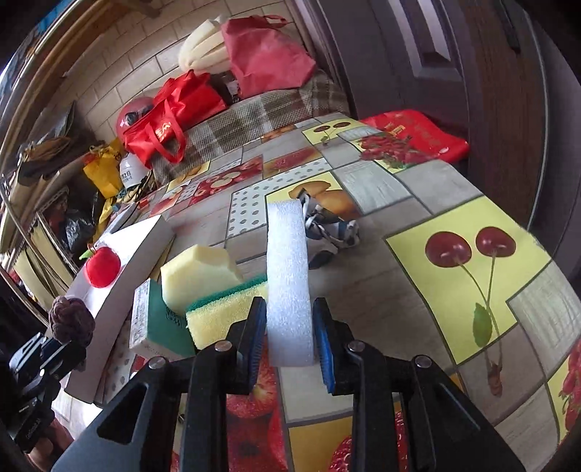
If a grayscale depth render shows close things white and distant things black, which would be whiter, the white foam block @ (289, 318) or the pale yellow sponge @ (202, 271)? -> the white foam block
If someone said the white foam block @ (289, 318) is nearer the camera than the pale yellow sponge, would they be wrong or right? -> right
